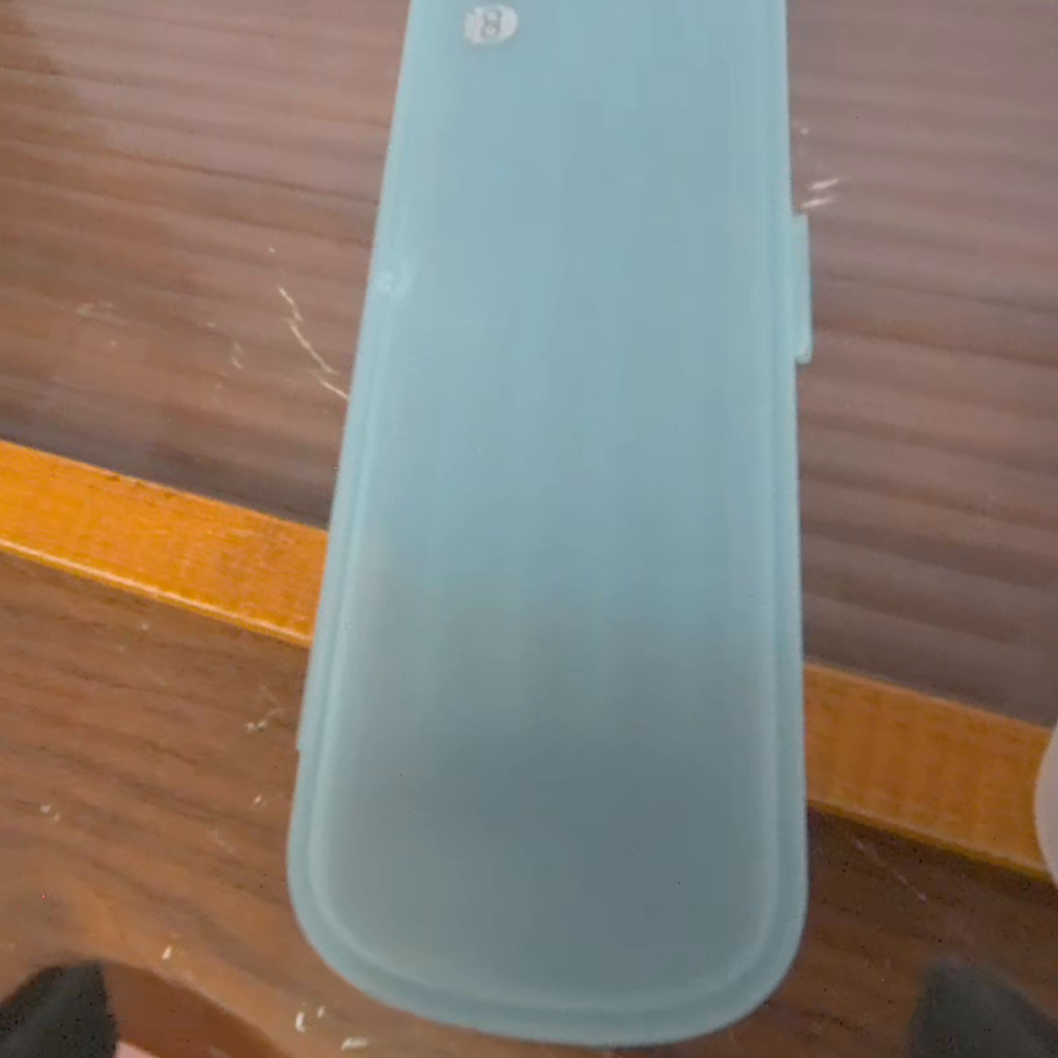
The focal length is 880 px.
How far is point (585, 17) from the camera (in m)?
0.182
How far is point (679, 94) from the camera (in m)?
0.170
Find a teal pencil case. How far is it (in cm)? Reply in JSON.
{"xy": [553, 834], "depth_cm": 12.6}
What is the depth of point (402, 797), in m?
0.133
